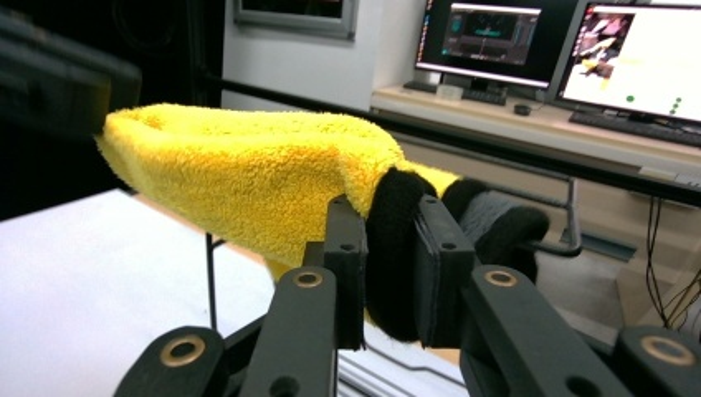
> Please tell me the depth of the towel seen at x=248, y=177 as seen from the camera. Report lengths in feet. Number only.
0.4
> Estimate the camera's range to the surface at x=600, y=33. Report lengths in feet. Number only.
4.3
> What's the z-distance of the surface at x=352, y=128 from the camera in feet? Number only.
0.4
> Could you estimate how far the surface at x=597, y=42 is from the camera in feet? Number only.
4.3
